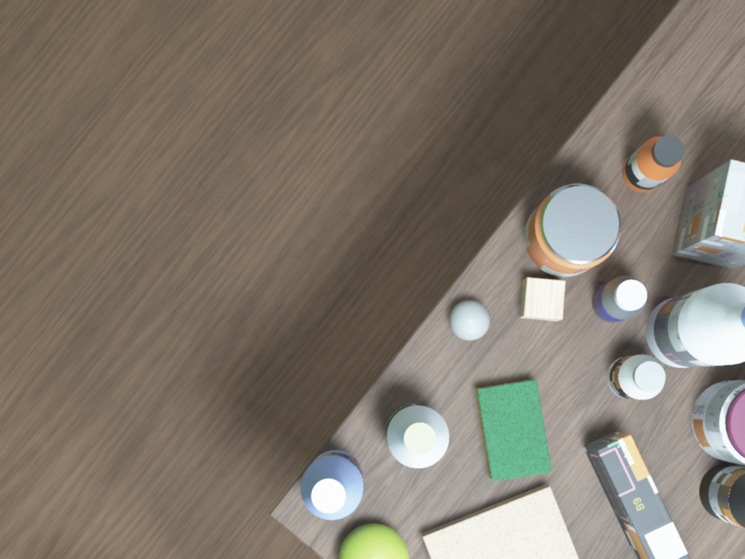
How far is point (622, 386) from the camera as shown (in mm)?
1337

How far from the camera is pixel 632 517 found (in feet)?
4.303

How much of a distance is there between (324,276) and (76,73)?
0.516m

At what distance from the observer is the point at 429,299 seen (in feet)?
6.859

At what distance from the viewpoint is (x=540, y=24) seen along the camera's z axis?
83.78 inches

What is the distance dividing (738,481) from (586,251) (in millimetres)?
267

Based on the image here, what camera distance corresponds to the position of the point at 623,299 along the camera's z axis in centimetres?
131.2

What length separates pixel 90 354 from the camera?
6.833 feet

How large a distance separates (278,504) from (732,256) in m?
0.538

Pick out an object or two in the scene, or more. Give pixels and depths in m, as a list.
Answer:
- block [542, 299]: 1.379 m

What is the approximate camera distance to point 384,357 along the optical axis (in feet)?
6.834

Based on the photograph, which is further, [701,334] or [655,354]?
[655,354]

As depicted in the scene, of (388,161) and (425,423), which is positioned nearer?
(425,423)

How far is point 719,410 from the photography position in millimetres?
1296

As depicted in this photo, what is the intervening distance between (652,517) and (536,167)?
0.899 metres

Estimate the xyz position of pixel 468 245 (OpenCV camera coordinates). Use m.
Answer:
(0.152, -0.054, 2.098)

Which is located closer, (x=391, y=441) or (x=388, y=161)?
(x=391, y=441)

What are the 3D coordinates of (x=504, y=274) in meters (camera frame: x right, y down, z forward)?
(0.142, -0.006, 1.422)
